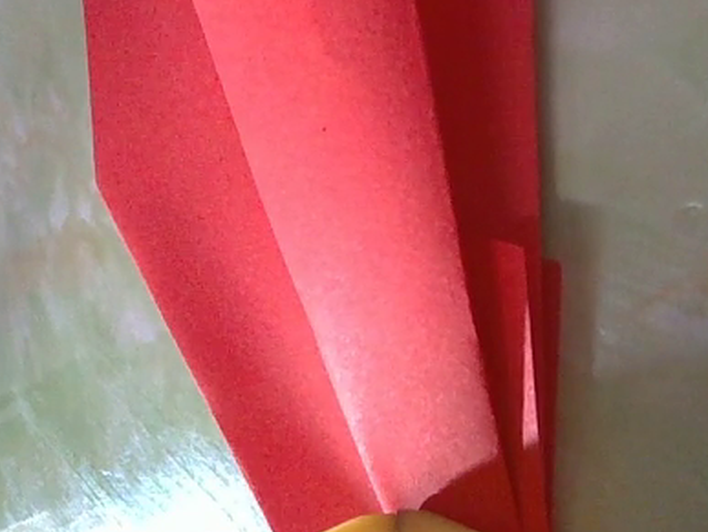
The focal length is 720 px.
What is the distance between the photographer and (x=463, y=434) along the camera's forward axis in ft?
0.260

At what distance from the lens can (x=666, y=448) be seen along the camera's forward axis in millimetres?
65

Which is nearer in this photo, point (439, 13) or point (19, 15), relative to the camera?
point (439, 13)

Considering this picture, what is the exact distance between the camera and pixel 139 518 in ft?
0.537

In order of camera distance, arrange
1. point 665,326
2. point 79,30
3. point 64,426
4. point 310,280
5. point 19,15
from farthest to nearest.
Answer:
point 64,426 > point 19,15 > point 79,30 > point 310,280 > point 665,326

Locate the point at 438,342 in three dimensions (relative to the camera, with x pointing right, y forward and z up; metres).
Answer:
(0.009, 0.079, -0.009)

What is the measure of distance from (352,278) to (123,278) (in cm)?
7.4

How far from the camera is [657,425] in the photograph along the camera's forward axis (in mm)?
66

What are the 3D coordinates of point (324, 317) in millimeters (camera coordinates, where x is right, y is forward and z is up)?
(-4, 93, -7)

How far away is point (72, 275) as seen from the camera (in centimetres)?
16.5

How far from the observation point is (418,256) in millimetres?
78

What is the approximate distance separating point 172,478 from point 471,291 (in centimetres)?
9.6

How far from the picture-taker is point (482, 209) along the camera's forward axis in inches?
2.85

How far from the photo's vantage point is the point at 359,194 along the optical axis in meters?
0.083

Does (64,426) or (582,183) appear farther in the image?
(64,426)

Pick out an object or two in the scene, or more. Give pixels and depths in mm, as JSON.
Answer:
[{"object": "folded red paper", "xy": [308, 158], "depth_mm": 89}]

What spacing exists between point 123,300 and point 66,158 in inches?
1.35
